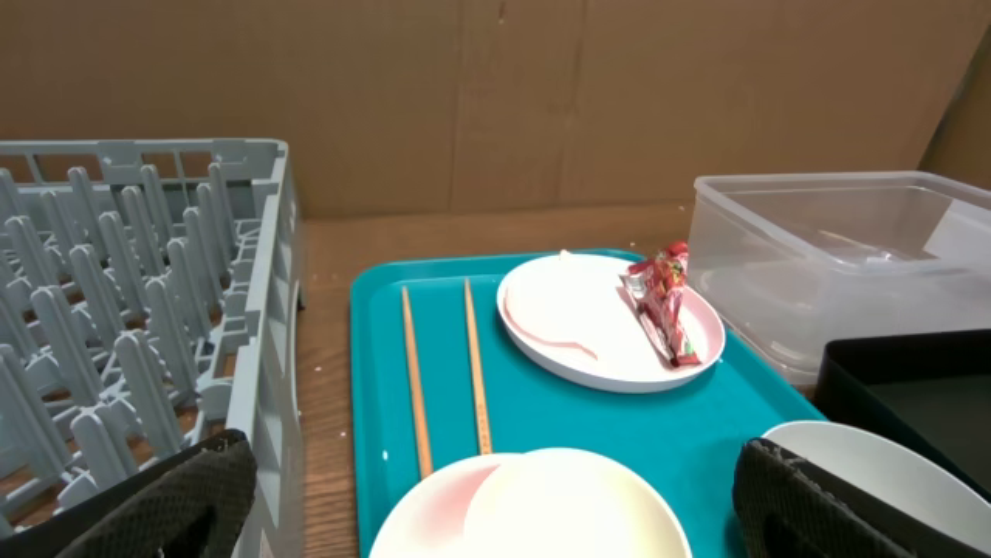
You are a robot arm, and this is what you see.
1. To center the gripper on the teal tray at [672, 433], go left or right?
right
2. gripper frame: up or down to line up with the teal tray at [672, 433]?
down
